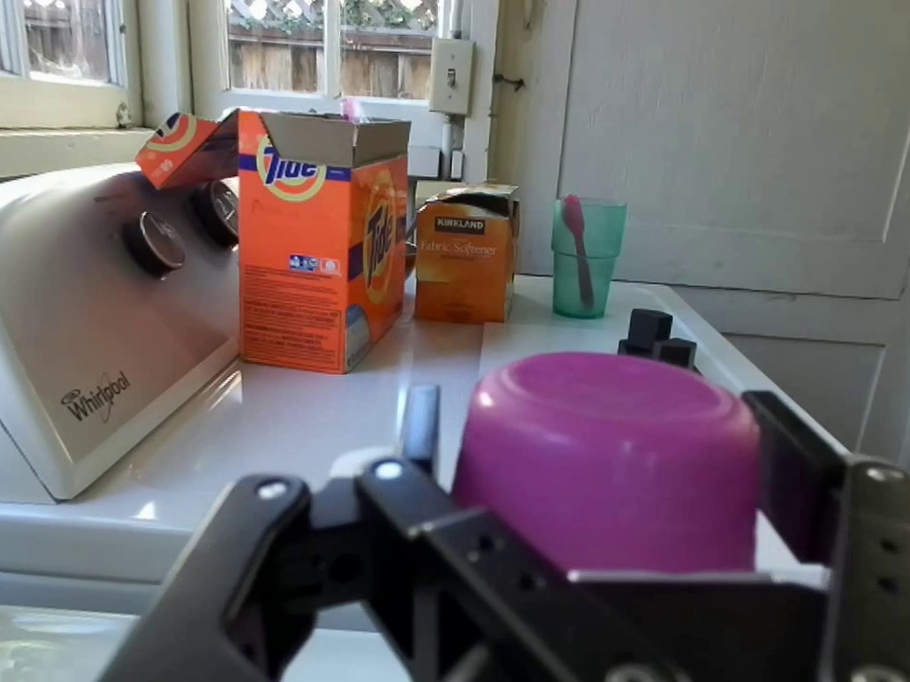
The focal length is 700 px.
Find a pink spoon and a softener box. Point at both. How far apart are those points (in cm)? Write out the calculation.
Pink spoon: pixel (571, 206), depth ≈ 82.3 cm
Softener box: pixel (465, 216), depth ≈ 76.9 cm
Gap across the image ≈ 12.7 cm
Depth gap = 82.3 - 76.9 = 5.4 cm
Distance = sqrt(gap across the image^2 + depth gap^2) = sqrt(12.7^2 + 5.4^2) = 13.8 cm
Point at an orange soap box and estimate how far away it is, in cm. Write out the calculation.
Location: (318, 167)
Opposite edges: (266, 363), (273, 113)
Apparent size = sqrt((273 - 266)^2 + (363 - 113)^2) = 250 px
Real size ≈ 21.5 cm
Depth = focal length * real size / apparent size = 700 * 21.5 / 250 = 60.2 cm
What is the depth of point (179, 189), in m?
0.646
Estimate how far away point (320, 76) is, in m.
1.250
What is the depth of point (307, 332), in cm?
61.3
